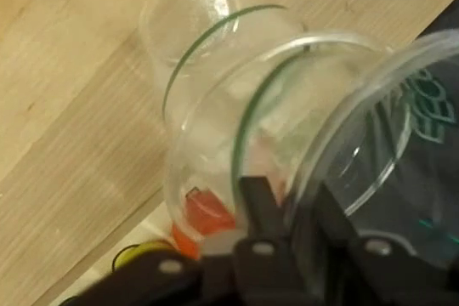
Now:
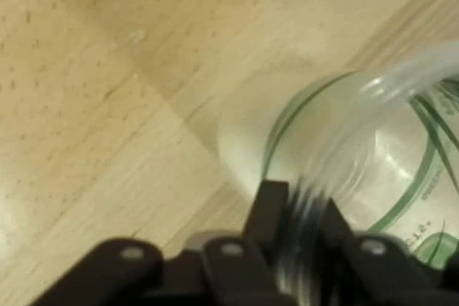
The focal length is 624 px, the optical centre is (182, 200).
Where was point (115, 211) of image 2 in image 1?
[10, 86]
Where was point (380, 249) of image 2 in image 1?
on the gripper
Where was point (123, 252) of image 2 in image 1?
on the gripper
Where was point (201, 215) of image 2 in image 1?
[92, 85]
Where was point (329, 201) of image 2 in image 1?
on the gripper
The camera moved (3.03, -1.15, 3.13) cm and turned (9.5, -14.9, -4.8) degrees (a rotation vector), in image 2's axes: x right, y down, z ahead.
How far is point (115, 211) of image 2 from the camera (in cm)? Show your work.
Match in image 1: (10, 86)
Lens distortion: small
With the camera's turn undone = (10, 86) rotated by (-9.5, 14.9, 4.8) degrees = (183, 187)
Disparity in x = 183 − 115 = 68 px
Pixels from centre = 183 − 182 = 1 px
Depth = (focal length × move right − pixels from centre × move ahead) ÷ disparity = (624 × 3.03 − 1 × 3.13) ÷ 68 = (1890.72 − 3.13) ÷ 68 = 1887.59 ÷ 68 = 27.8 cm
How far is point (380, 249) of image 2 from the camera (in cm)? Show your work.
Match in image 1: it moves with the camera, so can't triangulate
Estimated depth ≈ 12.8 cm
